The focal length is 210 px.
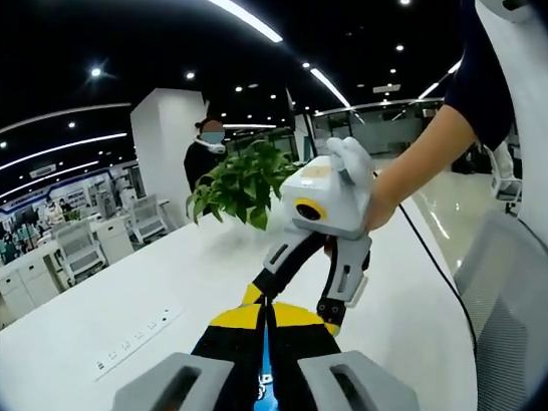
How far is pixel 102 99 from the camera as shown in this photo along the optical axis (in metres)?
2.477

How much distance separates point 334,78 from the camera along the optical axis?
14.017 ft

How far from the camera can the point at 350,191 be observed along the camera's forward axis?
16.9 centimetres

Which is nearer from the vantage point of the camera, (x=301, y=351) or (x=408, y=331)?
(x=301, y=351)

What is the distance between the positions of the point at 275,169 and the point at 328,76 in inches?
183.57

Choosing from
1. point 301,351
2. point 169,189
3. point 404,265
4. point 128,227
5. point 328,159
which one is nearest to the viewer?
point 301,351

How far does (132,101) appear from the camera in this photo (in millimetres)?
3053

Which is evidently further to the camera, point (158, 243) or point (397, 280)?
point (158, 243)

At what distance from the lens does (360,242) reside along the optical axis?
18.4 cm

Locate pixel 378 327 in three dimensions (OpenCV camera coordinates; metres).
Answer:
(0.178, 0.202, 0.279)

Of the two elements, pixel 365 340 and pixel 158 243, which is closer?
pixel 365 340

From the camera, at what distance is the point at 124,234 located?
209.8cm

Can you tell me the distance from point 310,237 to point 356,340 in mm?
211

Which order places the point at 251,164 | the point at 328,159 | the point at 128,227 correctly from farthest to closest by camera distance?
the point at 128,227 → the point at 251,164 → the point at 328,159

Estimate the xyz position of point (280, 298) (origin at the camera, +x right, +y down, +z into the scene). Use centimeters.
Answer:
(1.5, 19.8, 42.2)

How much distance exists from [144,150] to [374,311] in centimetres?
402.2

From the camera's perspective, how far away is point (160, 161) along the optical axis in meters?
3.077

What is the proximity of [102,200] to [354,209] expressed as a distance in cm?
349.1

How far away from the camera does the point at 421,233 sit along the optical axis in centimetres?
53.0

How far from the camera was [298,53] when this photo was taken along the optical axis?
311.5cm

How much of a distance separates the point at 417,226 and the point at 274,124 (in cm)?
546.3

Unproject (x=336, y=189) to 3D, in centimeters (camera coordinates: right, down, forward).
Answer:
(4.9, -1.2, 16.1)
